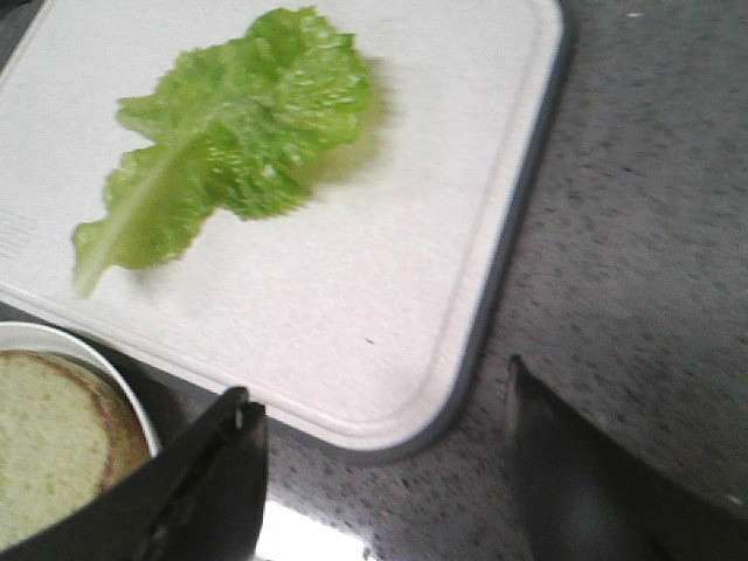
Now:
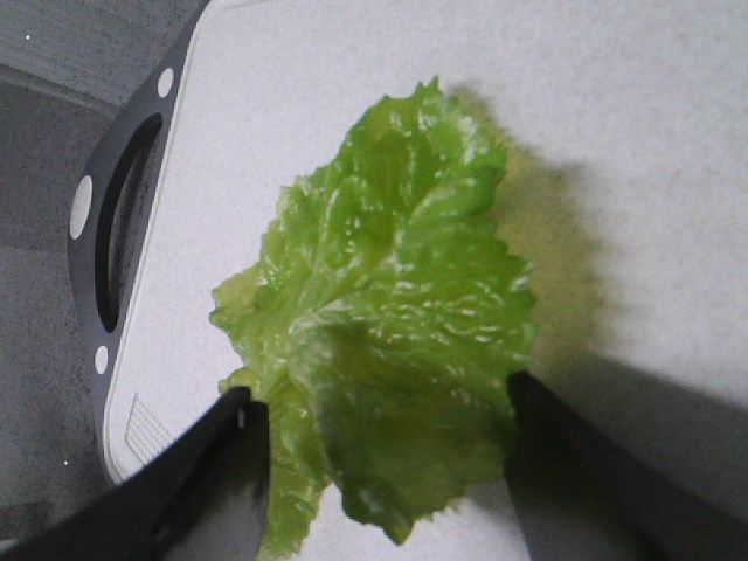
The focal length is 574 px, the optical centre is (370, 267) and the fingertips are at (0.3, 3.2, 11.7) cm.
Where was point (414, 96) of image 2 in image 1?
[299, 12]
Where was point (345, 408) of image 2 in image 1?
[265, 131]
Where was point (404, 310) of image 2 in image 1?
[296, 95]
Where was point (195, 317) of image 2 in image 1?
[69, 133]
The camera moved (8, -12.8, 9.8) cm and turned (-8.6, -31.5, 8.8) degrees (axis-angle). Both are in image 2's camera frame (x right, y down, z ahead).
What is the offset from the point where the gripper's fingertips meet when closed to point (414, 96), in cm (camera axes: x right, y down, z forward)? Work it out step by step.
In image 1: (299, 12)
Lens distortion: small
Without the rotation = (299, 12) rotated by (8.6, 31.5, -8.8) degrees = (583, -135)
Parallax in y = -135 - 96 = -231 px
Pixels from centre = -135 - 267 = -402 px
Depth = (focal length · move down - pixels from centre · move ahead) / parallax = (574 · (-12.8) - (-402) · 9.8) / (-231) = (-7347.2 - (-3939.6)) / (-231) = -3407.6 / (-231) = 14.8 cm
Right of the camera = (x - centre x) · depth / focal length = (414 - 370) · 14.8 / 574 = 1.1 cm
Down from the camera = (y - centre y) · depth / focal length = (96 - 267) · 14.8 / 574 = -4.4 cm
From the fingertips = (right, down, depth) - fingertips = (1.1, -4.4, 14.8) - (0.3, 3.2, 11.7) = (0.8, -7.6, 3.1) cm
Between the fingers? no
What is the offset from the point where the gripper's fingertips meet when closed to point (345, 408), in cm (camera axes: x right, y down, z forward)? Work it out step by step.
In image 1: (265, 131)
Lens distortion: small
Without the rotation = (265, 131) rotated by (8.6, 31.5, -8.8) degrees = (564, 19)
Parallax in y = 19 - 408 = -389 px
Pixels from centre = 19 - 267 = -248 px
Depth = (focal length · move down - pixels from centre · move ahead) / parallax = (574 · (-12.8) - (-248) · 9.8) / (-389) = (-7347.2 - (-2430.4)) / (-389) = -4916.8 / (-389) = 12.6 cm
Right of the camera = (x - centre x) · depth / focal length = (345 - 370) · 12.6 / 574 = -0.5 cm
Down from the camera = (y - centre y) · depth / focal length = (408 - 267) · 12.6 / 574 = 3.1 cm
From the fingertips = (right, down, depth) - fingertips = (-0.5, 3.1, 12.6) - (0.3, 3.2, 11.7) = (-0.8, -0.1, 0.9) cm
Between the fingers? maybe
